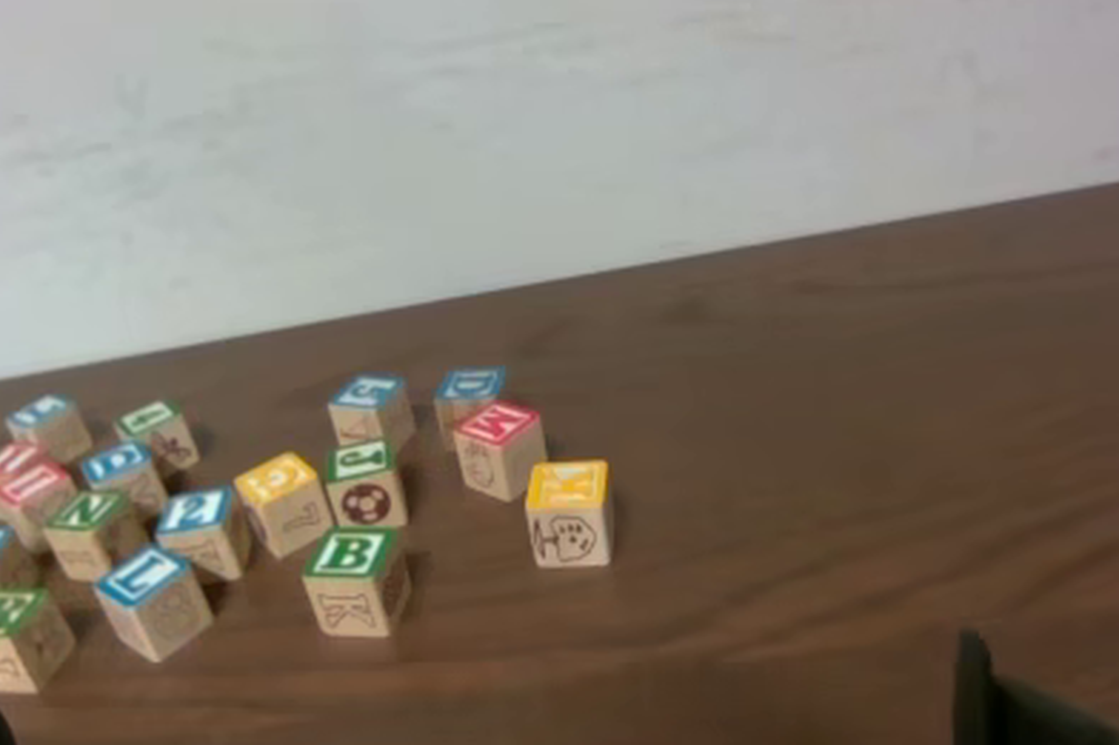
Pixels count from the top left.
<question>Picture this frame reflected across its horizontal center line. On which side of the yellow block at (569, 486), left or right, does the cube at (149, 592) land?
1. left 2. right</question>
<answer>1</answer>
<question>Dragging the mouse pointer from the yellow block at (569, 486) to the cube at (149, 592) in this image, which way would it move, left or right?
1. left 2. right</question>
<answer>1</answer>
